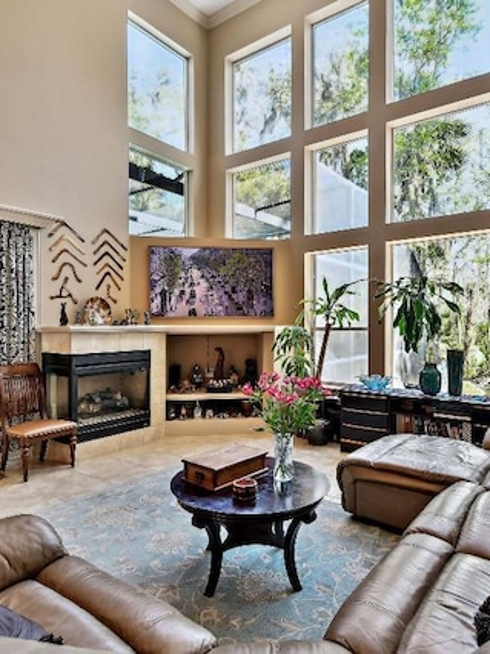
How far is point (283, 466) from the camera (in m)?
2.81
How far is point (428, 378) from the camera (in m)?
4.83
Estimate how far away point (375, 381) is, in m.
5.25
